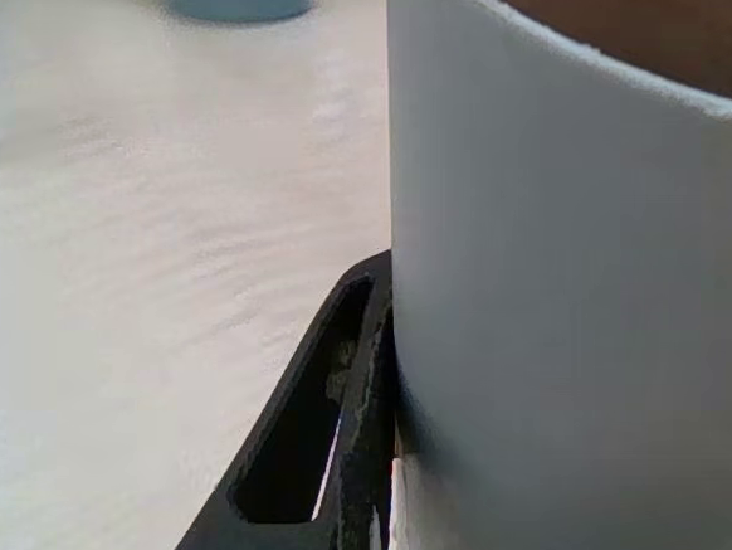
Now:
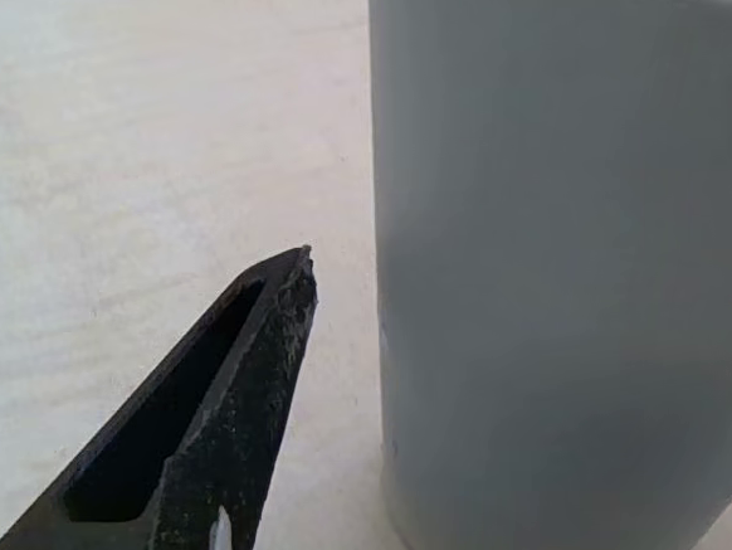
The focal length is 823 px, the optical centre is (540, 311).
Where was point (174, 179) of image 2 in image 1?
[46, 526]
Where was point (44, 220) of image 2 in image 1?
out of view
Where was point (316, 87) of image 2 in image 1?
[165, 411]
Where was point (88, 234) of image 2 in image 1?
out of view
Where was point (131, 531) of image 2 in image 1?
on the gripper
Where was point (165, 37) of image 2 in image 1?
[44, 384]
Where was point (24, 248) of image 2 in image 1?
out of view
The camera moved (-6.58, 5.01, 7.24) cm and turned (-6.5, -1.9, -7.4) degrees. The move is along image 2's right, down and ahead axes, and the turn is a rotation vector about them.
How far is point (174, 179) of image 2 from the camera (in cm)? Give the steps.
Match in image 1: (46, 526)
Lens distortion: small
Without the rotation = (46, 526) rotated by (6.5, 1.9, 7.4) degrees = (74, 365)
Disparity in y = 365 − 179 = 186 px
Pixels from centre = 365 − 311 = 54 px
Depth = (focal length × move down − pixels from centre × move ahead) / disparity = (823 × 5.01 − 54 × 7.24) / 186 = (4123.23 − 390.96) / 186 = 3732.27 / 186 = 20.1 cm
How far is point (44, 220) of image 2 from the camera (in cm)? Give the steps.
Match in image 1: out of view, so can't triangulate
Depth by eye ≈ 18.1 cm
